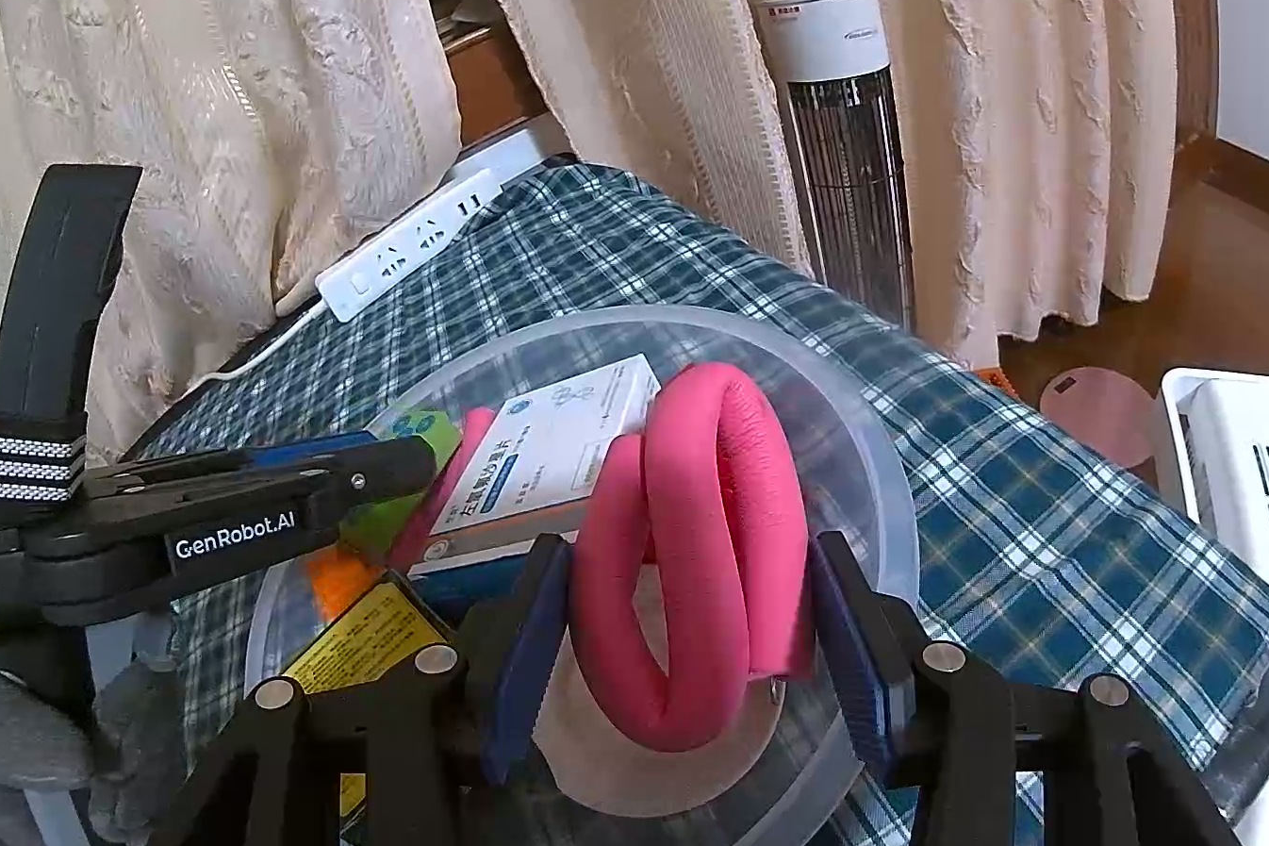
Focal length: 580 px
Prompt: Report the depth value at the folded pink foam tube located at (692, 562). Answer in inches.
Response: 4 in

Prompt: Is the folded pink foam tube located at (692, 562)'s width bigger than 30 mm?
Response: yes

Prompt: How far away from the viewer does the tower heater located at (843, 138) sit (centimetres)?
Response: 53 cm

